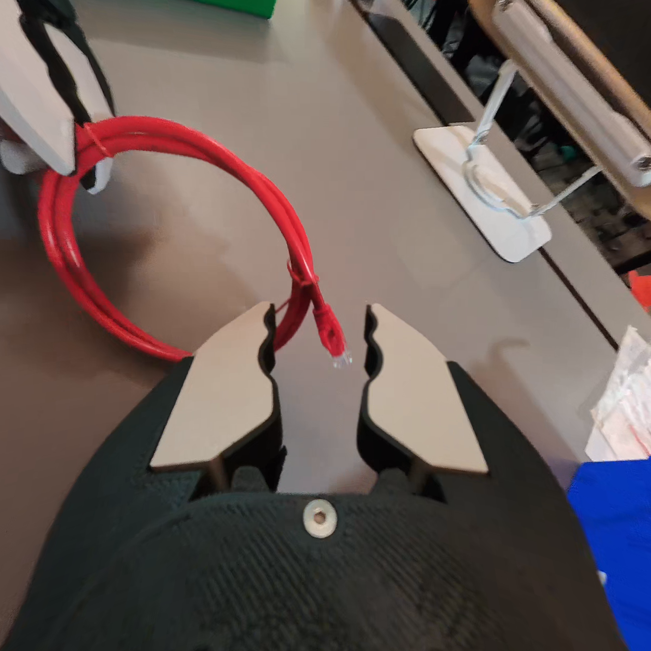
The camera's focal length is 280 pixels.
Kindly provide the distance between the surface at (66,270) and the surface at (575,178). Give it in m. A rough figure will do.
Looks like 3.71 meters.
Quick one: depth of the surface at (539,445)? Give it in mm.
267 millimeters, roughly.
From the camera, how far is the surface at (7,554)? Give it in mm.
The depth is 120 millimeters.
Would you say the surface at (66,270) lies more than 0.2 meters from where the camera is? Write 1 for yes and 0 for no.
0
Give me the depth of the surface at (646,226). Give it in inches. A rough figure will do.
About 111 inches.
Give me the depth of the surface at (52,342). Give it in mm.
151 millimeters from the camera.
